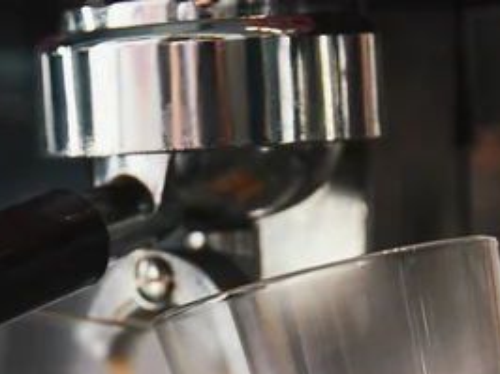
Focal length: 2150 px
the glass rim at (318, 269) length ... 0.072 metres
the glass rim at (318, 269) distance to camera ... 0.438 metres
